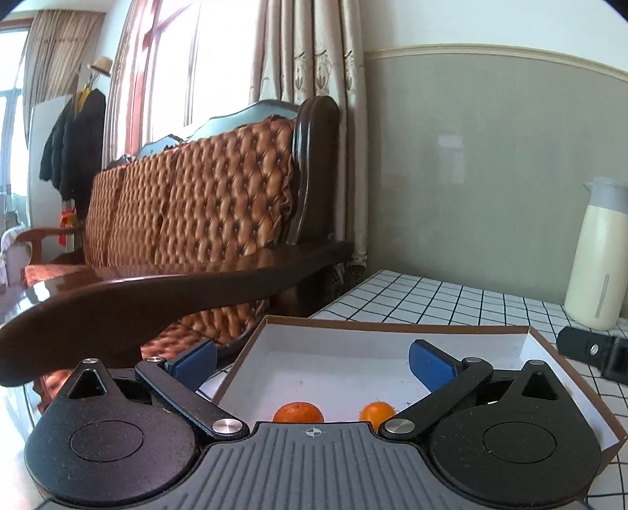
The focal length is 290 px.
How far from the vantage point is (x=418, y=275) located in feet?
2.170

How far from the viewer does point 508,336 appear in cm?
29.0

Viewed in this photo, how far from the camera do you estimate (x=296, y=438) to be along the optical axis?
57mm

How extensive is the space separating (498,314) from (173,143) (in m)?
1.097

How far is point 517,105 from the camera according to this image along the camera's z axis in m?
0.443

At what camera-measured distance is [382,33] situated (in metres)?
0.572

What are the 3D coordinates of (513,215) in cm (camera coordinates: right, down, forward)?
(42.3, -11.7, 51.0)

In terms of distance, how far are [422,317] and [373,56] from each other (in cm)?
63.4

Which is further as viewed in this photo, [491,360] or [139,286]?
[491,360]

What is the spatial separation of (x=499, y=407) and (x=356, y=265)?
654 mm

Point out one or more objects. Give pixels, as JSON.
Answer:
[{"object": "cream thermos jug", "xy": [597, 255]}]

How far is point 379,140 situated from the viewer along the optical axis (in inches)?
25.18

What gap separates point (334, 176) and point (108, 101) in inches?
69.48

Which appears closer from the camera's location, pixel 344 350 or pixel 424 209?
pixel 344 350

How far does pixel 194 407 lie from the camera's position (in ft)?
0.218

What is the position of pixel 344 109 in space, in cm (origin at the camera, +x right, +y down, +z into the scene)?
(7.1, -38.2, 61.6)

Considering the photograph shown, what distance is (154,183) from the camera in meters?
0.880

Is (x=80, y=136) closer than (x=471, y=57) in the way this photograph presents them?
No
